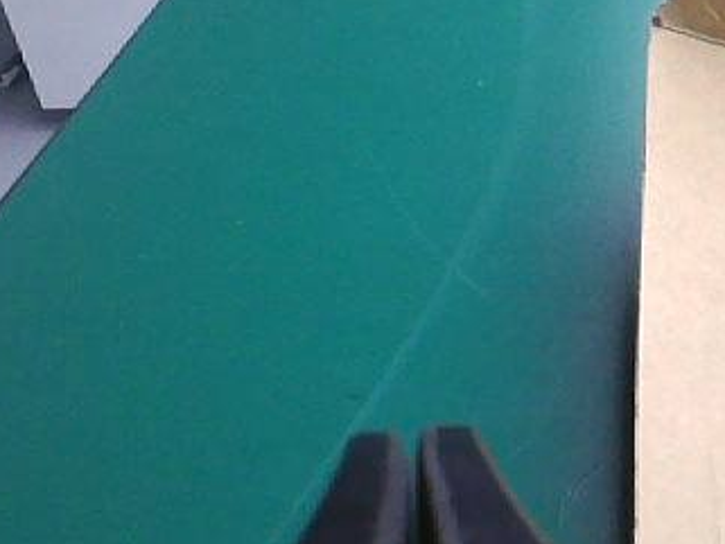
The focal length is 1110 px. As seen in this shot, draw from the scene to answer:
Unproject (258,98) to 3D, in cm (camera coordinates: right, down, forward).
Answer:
(-4.7, -7.8, 50.0)

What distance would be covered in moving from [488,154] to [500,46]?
0.082m

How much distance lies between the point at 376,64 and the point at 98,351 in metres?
0.193

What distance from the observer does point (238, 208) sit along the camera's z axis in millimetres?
444

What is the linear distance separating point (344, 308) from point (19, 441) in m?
0.115

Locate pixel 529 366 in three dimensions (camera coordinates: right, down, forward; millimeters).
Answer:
(54, 31, 364)

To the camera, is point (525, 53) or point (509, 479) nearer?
point (509, 479)

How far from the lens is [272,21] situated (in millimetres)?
549

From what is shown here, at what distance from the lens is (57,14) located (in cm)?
186.3

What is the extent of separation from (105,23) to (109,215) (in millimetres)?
1497

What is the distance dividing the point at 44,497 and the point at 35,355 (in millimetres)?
63

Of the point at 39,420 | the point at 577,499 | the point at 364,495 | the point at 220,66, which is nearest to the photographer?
the point at 364,495

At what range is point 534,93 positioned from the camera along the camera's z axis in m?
0.476

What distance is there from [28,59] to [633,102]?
1.663 meters

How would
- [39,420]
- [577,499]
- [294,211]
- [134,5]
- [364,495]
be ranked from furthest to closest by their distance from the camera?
[134,5] → [294,211] → [39,420] → [577,499] → [364,495]

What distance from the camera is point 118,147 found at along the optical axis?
0.484m

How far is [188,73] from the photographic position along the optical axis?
52.2 cm

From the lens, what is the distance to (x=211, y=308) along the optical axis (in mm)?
404

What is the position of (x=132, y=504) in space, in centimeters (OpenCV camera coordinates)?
(-7.0, 7.0, 34.6)

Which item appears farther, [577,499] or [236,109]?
[236,109]

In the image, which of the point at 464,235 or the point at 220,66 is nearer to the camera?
the point at 464,235

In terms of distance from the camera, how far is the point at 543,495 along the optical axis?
0.328m

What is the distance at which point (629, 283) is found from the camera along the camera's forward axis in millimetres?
386
